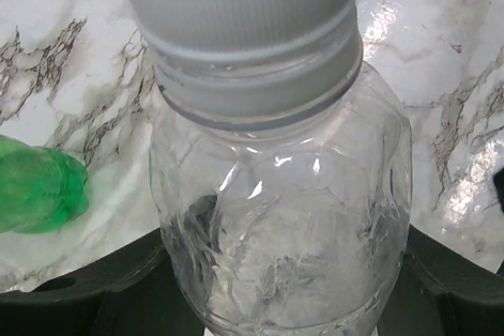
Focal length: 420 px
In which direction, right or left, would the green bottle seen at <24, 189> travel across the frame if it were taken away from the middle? left
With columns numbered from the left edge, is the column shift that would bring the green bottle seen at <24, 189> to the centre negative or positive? positive
